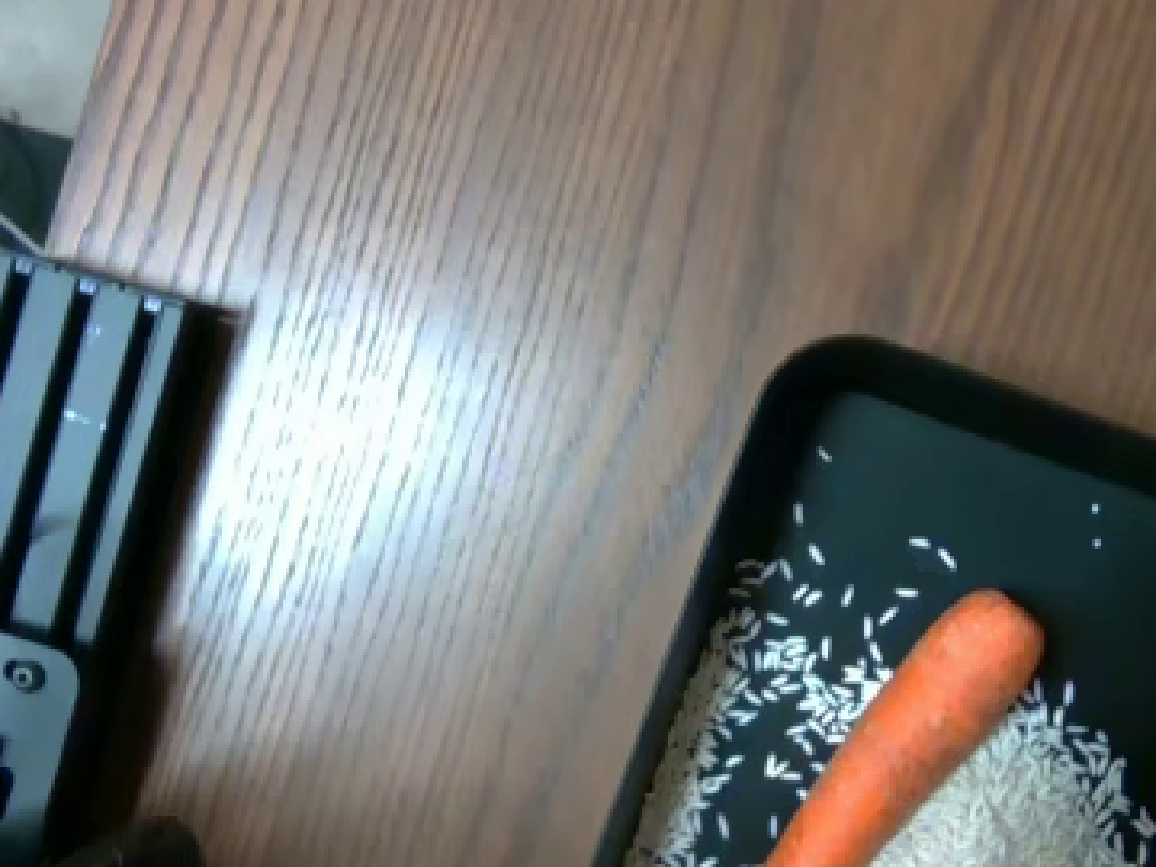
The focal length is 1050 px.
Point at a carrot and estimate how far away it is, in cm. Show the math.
Pixel: (936, 711)
Edges: (832, 762), (906, 820)
Size in the image = √((906 - 832)² + (820 - 762)²) = 94 px
Real size ≈ 2.6 cm
Distance from the camera = focal length × real size / size in the image = 1050 × 2.6 / 94 = 29.0 cm
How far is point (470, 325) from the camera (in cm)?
31.0
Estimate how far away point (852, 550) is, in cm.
30.3
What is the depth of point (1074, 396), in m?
0.303
